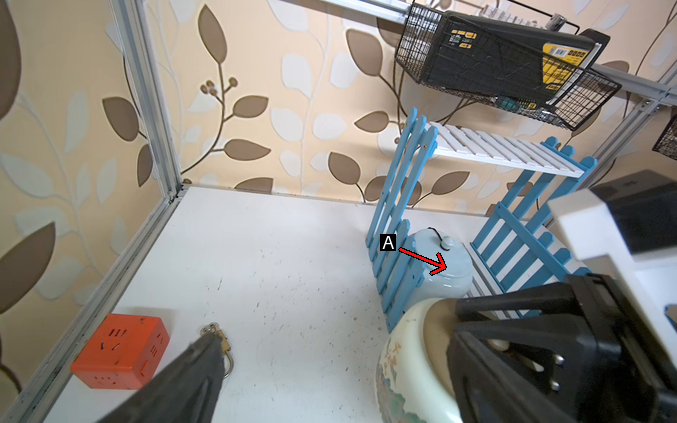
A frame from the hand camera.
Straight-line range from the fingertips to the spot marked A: 31.3 cm.
